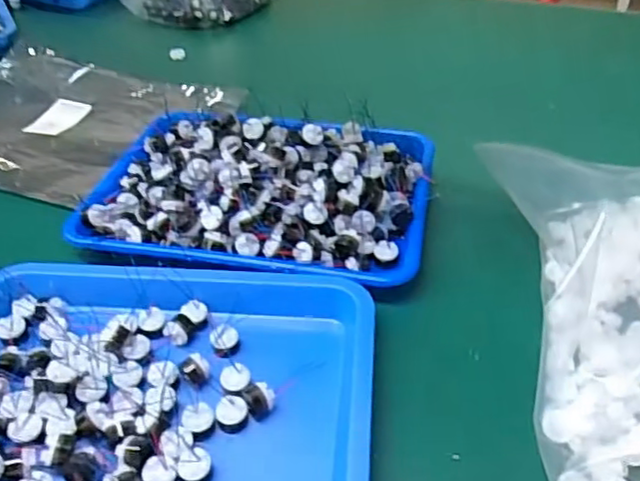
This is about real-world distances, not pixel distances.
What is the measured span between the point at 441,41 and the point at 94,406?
977 millimetres

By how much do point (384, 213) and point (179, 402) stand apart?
0.819 feet

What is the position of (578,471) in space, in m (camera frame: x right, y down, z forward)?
(0.167, 0.149, 0.410)

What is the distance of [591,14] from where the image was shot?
1149mm

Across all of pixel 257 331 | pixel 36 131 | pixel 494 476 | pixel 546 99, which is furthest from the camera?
pixel 546 99

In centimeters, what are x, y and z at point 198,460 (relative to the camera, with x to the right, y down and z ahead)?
(-8.0, 14.3, 41.9)

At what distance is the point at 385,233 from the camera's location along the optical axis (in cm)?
58.6

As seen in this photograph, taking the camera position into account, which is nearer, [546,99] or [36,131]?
[36,131]

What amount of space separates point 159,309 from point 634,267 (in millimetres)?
411

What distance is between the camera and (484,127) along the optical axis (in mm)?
1241

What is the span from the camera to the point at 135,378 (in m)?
0.474

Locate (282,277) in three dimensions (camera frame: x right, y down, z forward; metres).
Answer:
(-0.032, 0.031, 0.539)

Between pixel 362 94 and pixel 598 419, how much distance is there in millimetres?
866

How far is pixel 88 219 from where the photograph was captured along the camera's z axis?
2.009 ft

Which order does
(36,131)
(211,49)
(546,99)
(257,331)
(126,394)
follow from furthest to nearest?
(546,99) > (211,49) > (36,131) > (257,331) > (126,394)

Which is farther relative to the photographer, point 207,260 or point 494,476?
point 207,260

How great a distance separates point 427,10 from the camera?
1.177m

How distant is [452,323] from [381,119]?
759 mm

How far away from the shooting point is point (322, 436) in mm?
450

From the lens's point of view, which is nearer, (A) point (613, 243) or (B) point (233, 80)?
(A) point (613, 243)

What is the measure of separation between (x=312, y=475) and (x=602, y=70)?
3.379ft

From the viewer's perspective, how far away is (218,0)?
1.060 metres

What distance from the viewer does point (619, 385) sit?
0.458 meters
